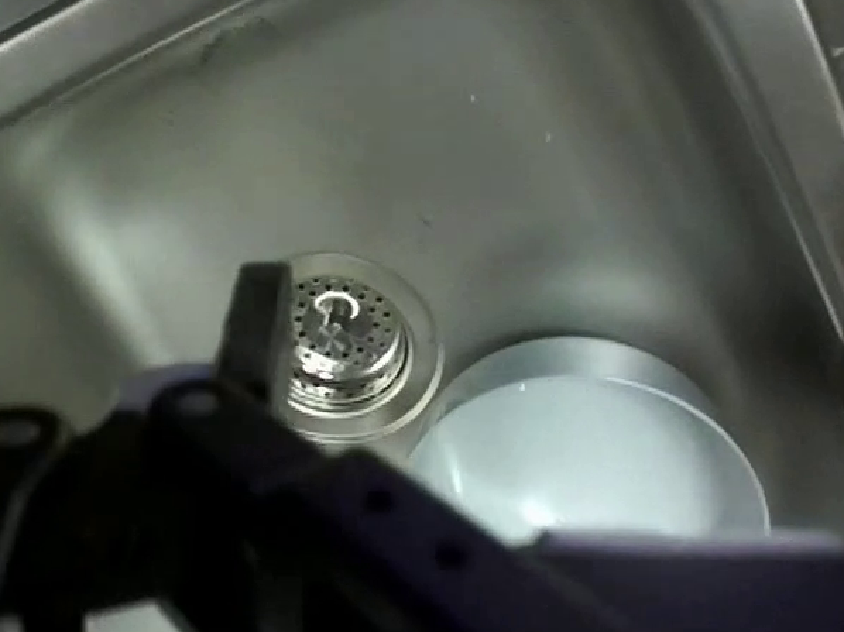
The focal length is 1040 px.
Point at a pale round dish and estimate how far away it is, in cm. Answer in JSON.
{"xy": [583, 459], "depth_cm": 51.7}
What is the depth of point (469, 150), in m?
0.493
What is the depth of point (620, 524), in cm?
54.1
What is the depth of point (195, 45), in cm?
48.2
